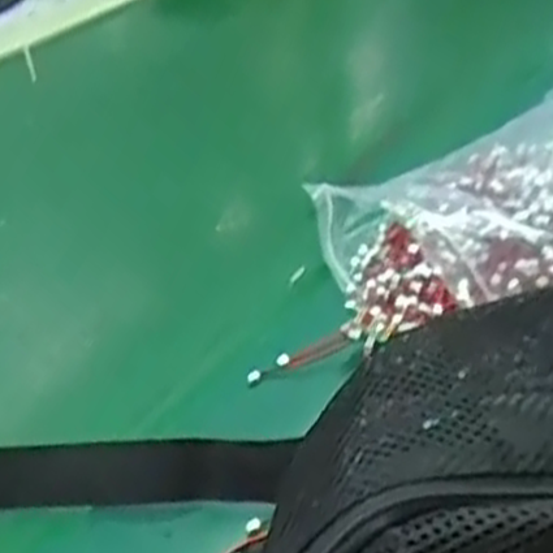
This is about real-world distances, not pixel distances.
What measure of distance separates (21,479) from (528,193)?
28.9 centimetres

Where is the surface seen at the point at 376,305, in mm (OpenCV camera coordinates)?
(51, 14, 499)

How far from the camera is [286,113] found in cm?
129.5

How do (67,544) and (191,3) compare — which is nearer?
(67,544)

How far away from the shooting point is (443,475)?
12.43 inches

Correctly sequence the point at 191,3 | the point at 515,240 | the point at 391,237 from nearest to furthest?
the point at 515,240
the point at 391,237
the point at 191,3

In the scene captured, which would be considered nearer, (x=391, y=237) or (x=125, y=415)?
(x=125, y=415)

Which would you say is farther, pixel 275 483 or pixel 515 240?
pixel 515 240

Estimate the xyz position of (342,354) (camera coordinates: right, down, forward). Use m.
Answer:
(0.031, 0.036, 0.463)

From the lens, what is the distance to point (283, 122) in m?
1.304

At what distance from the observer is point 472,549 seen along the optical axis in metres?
0.303

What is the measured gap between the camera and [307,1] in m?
1.198

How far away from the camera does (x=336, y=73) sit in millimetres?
1280

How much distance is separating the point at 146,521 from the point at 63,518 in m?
0.033

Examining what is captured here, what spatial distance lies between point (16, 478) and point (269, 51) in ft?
3.023

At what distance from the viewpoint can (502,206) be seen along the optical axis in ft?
1.655

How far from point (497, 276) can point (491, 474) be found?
0.176 metres

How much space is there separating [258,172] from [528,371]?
3.330ft

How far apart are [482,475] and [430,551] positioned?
2.9 cm

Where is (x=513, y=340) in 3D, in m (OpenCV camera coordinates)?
(0.090, 0.024, 0.374)

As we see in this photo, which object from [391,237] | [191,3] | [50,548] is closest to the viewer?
[50,548]

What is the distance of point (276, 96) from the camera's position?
127.7 centimetres

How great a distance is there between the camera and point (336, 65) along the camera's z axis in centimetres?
127.4
